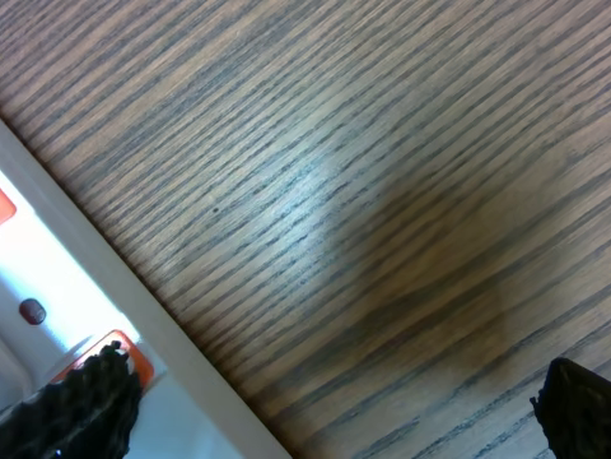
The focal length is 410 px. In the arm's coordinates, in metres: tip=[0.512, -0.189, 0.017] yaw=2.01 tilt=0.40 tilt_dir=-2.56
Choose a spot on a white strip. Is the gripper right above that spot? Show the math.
White strip: pixel (145, 291)
Where the gripper would land: (349, 347)
Error right in the image ≈ -0.059 m
Error up in the image ≈ 0.016 m
Image right, in the arm's axes = (cos(yaw), sin(yaw)) = (cos(2.01), sin(2.01)) = (-0.425, 0.905)
Image up, in the arm's axes = (-sin(yaw), cos(yaw)) = (-0.905, -0.425)
Move = error right × image right + error up × image up = -0.059 × (-0.425, 0.905) + 0.016 × (-0.905, -0.425) = (0.011, -0.060) m
Target = tip + move = (0.512, -0.189) + (0.011, -0.060) = (0.523, -0.249) m
Length of the move = √(0.011² + (-0.060)²) = 0.061 m
Lined up (within 0.02 m)? 0.061 ≥ 0.02, so no
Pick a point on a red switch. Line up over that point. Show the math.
Red switch: pixel (140, 365)
Where the gripper would land: (349, 347)
Error right in the image ≈ -0.051 m
Error up in the image ≈ 0.000 m
Image right, in the arm's axes = (cos(yaw), sin(yaw)) = (cos(2.01), sin(2.01)) = (-0.425, 0.905)
Image up, in the arm's axes = (-sin(yaw), cos(yaw)) = (-0.905, -0.425)
Move = error right × image right + error up × image up = -0.051 × (-0.425, 0.905) + 0.000 × (-0.905, -0.425) = (0.022, -0.046) m
Target = tip + move = (0.512, -0.189) + (0.022, -0.046) = (0.534, -0.235) m
Length of the move = √(0.022² + (-0.046)²) = 0.051 m
Lined up before moving (within 0.02 m)? 0.051 ≥ 0.02, so no
